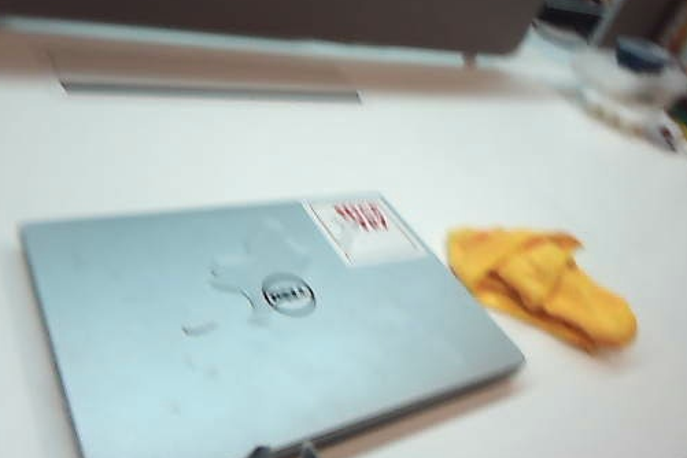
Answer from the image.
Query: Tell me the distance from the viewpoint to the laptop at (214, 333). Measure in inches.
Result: Somewhere near 16.3 in.
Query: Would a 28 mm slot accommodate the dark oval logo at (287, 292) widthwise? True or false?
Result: false
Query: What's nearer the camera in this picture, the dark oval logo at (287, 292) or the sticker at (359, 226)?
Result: The dark oval logo, I think.
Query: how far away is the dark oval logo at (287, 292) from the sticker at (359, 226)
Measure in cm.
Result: My estimate is 12.6 cm.
